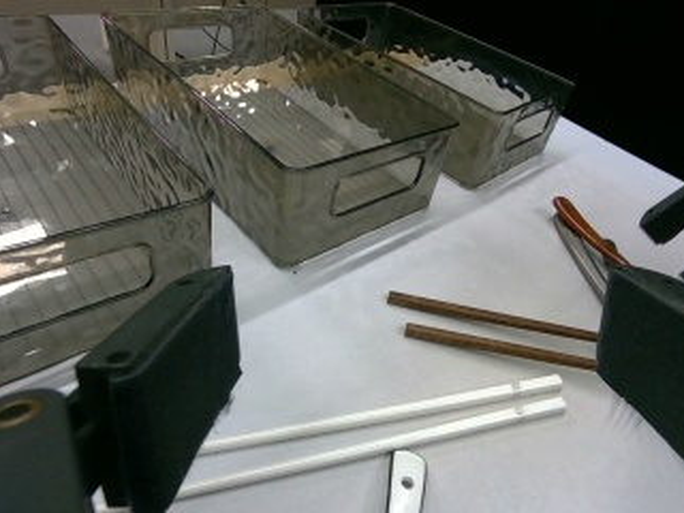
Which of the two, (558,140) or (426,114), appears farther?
(558,140)

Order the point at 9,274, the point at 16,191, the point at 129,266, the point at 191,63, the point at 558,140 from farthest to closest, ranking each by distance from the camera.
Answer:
the point at 558,140, the point at 191,63, the point at 16,191, the point at 129,266, the point at 9,274

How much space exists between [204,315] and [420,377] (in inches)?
7.82

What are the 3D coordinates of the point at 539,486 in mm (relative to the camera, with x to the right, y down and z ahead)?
(98, 114, 220)

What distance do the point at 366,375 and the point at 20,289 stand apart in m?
0.192

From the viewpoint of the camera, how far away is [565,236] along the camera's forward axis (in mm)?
374

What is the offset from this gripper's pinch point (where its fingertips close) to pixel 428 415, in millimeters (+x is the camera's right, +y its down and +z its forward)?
(27, 77, 130)

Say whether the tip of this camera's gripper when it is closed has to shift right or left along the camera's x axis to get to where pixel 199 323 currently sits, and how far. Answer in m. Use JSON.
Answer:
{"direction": "left", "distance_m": 0.043}

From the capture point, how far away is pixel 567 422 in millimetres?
248

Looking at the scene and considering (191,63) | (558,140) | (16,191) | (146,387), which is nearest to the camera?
(146,387)

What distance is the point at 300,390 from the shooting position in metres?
0.244

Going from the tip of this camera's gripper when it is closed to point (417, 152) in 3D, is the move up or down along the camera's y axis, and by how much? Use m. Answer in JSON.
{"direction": "up", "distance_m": 0.079}

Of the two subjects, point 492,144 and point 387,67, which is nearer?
point 492,144

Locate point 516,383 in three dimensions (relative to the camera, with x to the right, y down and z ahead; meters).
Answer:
(0.101, 0.073, 0.259)

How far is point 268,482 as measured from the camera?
0.208 metres

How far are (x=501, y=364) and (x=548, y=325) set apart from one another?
47mm

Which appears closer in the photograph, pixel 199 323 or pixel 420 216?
pixel 199 323

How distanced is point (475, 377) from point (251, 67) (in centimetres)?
38.9

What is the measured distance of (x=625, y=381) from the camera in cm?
8.3

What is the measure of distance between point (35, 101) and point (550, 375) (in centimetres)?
43.7

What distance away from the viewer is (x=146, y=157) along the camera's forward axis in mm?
291

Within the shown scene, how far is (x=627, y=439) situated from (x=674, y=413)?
0.709 ft

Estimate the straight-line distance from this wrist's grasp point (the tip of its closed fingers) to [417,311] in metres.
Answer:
0.187

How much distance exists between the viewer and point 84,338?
23.4 centimetres

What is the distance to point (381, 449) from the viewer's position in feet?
0.735

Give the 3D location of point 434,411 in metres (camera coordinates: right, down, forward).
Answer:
(0.050, 0.083, 0.244)

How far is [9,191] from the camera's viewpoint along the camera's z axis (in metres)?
0.321
